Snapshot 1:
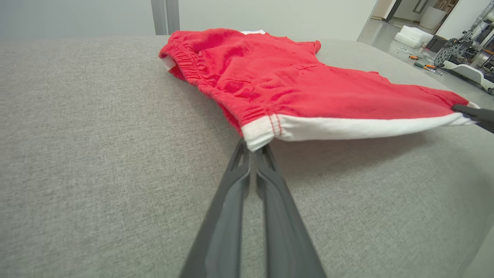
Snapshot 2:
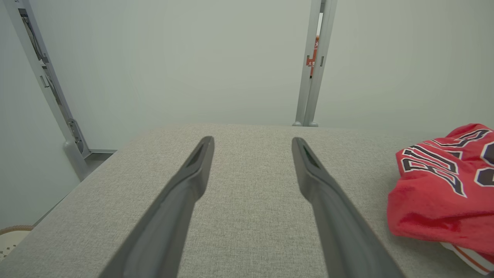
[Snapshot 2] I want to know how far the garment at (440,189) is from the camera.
18.2 centimetres
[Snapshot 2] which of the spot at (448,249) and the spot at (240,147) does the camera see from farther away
the spot at (240,147)
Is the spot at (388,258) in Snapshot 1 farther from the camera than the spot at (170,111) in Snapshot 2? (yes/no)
no
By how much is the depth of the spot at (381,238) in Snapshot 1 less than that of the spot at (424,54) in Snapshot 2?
50.7 centimetres
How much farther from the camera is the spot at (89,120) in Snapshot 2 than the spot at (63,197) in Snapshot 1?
68.0 centimetres
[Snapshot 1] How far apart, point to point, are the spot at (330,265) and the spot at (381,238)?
5.3 centimetres
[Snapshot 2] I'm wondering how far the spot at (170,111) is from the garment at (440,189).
79.5 centimetres
